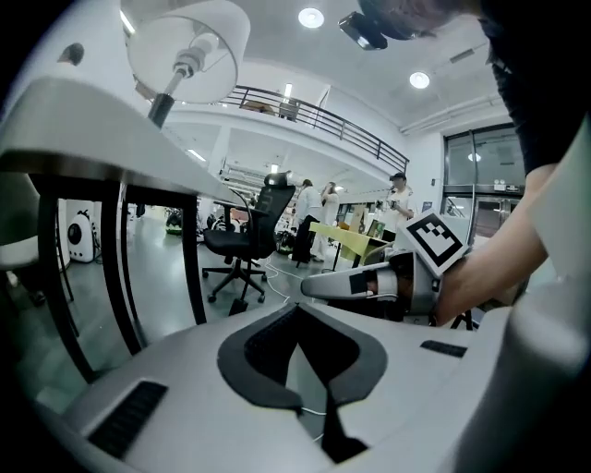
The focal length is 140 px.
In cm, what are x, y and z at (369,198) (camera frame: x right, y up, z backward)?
(320.4, 163.3, -548.8)

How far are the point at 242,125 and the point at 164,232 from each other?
261.7 cm

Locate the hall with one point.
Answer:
(314, 217)

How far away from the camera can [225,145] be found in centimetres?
249.0

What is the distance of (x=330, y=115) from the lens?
2.875 m

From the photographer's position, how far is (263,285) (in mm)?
1333

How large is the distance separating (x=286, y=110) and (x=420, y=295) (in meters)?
4.112

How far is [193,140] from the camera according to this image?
3.443 m

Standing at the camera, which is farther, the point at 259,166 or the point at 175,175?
the point at 259,166

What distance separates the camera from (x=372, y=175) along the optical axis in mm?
3331

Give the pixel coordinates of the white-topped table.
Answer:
[84, 115]

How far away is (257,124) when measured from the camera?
2.483 m

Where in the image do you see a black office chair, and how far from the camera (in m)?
(245, 241), 1.045 m

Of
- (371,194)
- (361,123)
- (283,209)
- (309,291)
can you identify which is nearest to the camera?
(309,291)

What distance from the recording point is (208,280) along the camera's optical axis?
3.737 feet

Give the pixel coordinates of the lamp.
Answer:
(186, 42)

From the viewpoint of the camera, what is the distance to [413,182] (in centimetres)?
349.3

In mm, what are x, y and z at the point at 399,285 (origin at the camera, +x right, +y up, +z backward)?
(108, -51, -121)

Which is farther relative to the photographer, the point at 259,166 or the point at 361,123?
the point at 259,166

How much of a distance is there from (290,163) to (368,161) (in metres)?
2.431

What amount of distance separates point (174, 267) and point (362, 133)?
16.266 ft
